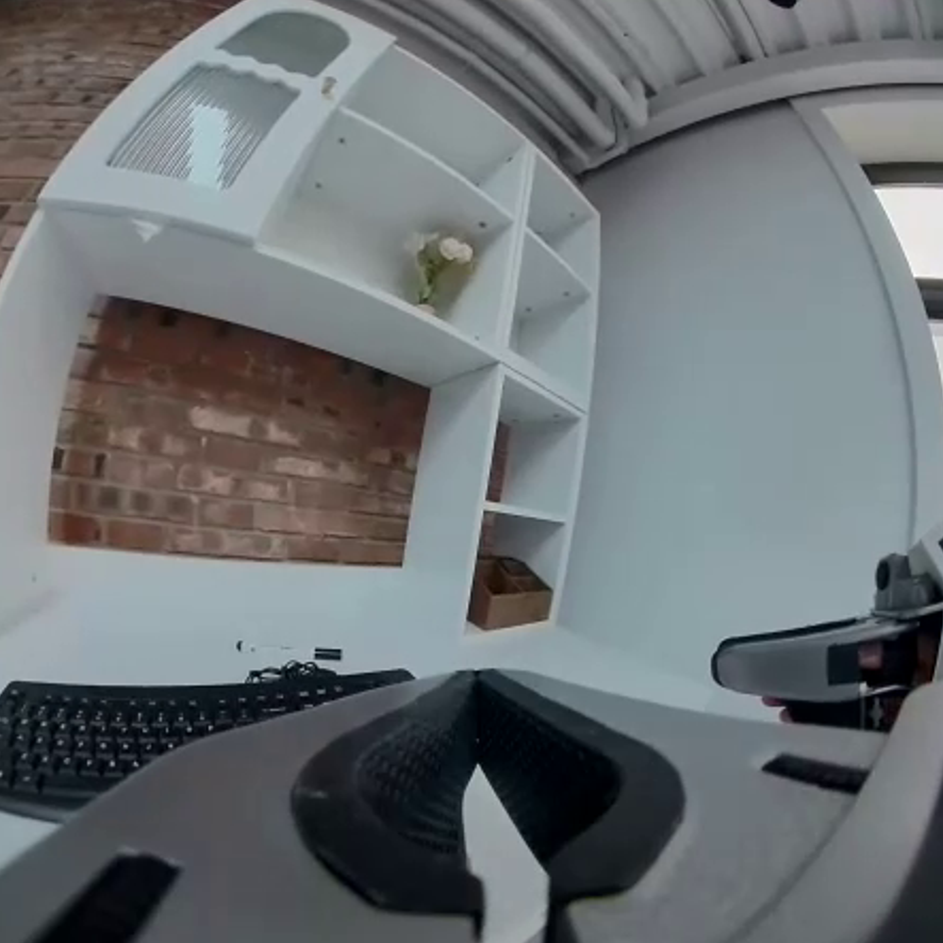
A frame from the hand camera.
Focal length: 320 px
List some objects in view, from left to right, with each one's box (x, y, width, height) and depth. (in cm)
- white flower vase: [409, 232, 66, 85]; 56.8 cm
- brown box: [468, 558, 83, 72]; 68.9 cm

